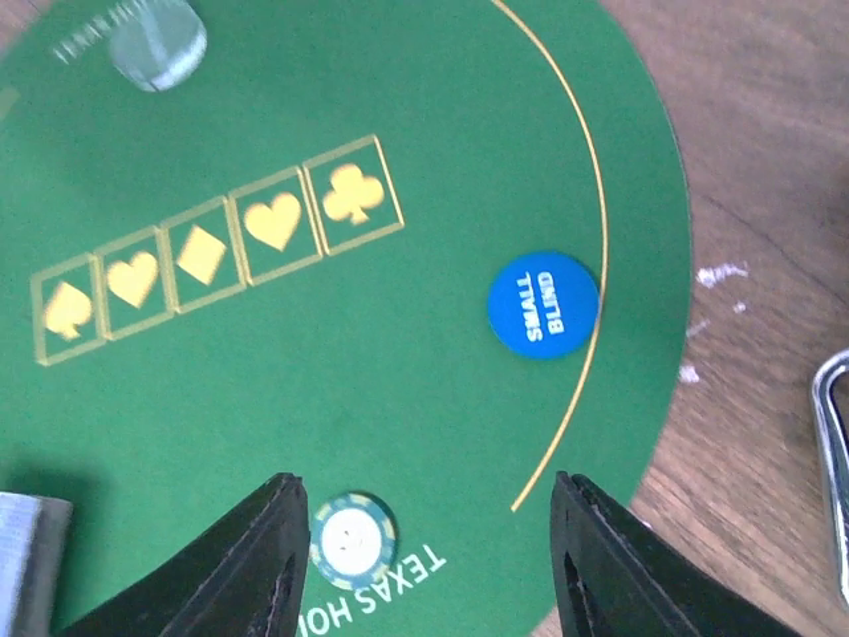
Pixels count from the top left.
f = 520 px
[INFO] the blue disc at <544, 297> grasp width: 48 millimetres.
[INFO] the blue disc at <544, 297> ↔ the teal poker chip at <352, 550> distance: 141 millimetres.
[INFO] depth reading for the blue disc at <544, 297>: 233 millimetres.
